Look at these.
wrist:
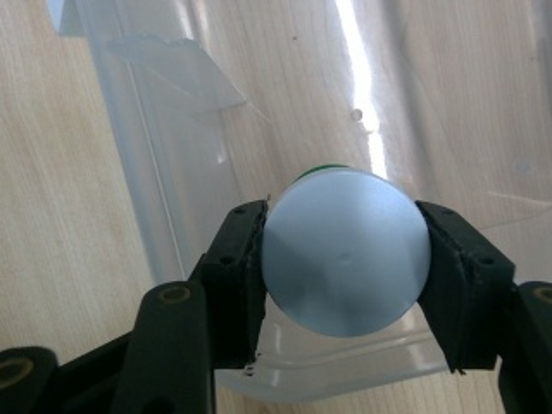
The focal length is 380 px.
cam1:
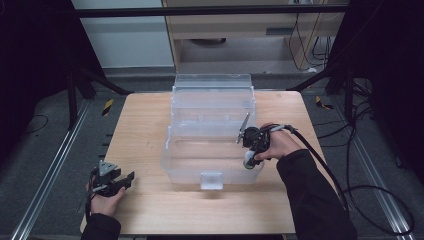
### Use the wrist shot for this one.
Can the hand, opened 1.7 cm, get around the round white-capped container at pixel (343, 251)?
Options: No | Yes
No

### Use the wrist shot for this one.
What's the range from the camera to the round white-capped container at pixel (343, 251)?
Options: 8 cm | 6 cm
8 cm

